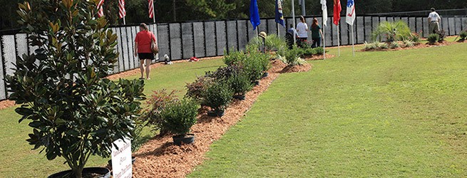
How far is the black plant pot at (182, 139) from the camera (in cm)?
890.6
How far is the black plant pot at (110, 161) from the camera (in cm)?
786.3
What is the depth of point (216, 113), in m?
11.09
